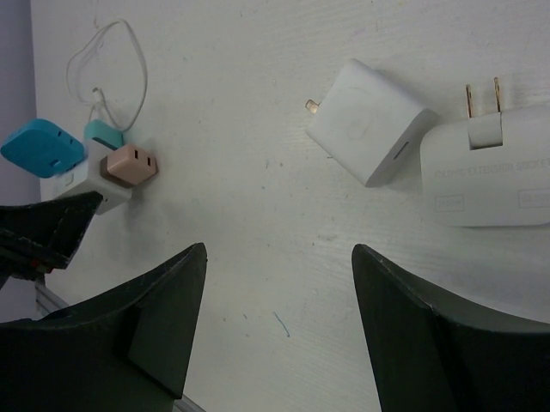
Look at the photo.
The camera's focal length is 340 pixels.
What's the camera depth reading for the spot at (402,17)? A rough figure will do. 20 centimetres
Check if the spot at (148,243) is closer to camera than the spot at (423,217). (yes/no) No
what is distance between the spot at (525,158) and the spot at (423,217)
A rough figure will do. 6 centimetres
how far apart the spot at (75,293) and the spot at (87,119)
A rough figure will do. 31 centimetres
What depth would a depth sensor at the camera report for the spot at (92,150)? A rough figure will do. 36 centimetres
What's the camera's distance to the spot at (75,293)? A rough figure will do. 60 centimetres
